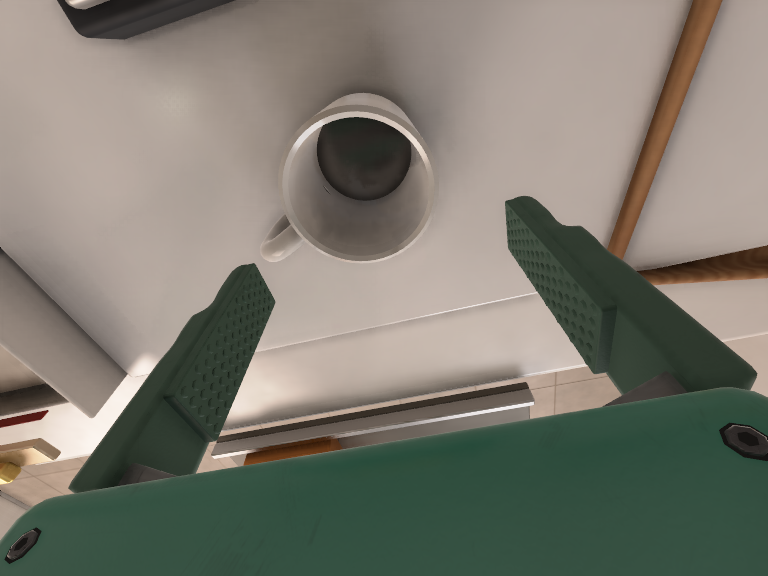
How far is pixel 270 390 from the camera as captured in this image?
0.324m

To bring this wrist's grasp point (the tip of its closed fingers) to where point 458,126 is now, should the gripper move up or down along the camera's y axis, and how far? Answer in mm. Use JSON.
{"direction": "up", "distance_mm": 76}

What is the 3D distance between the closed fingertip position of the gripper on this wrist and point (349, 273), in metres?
0.100

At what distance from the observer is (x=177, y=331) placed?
0.270m

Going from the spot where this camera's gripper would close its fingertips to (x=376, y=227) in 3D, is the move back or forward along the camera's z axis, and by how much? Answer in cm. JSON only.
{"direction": "forward", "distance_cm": 3.5}

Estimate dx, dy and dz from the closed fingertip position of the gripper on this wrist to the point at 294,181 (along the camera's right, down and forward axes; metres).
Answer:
(-0.037, -0.033, 0.004)

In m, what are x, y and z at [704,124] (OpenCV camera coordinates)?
(0.179, -0.091, 0.192)

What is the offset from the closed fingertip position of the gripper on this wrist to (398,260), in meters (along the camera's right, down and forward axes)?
(0.012, -0.005, 0.092)

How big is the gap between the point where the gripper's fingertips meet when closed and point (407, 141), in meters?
0.085

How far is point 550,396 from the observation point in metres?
1.637

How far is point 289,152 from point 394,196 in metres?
0.082

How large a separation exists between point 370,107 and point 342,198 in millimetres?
85

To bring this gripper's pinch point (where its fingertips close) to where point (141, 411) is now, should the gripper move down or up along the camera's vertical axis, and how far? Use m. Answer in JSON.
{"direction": "down", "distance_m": 0.044}

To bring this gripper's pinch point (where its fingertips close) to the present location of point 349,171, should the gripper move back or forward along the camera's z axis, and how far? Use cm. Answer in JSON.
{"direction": "forward", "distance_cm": 5.7}

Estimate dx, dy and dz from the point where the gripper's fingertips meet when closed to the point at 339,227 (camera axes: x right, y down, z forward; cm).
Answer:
(-2.1, -1.7, 3.1)

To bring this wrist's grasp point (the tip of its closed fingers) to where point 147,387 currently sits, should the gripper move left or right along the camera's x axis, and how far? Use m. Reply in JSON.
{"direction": "left", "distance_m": 0.062}

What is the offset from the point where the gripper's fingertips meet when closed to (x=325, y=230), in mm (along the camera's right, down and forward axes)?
(-27, -14, 20)

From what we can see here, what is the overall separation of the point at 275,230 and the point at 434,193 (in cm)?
9.5

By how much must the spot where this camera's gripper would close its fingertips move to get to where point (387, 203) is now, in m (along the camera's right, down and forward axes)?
(0.004, -0.036, 0.055)

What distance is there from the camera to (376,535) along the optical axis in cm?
3.9
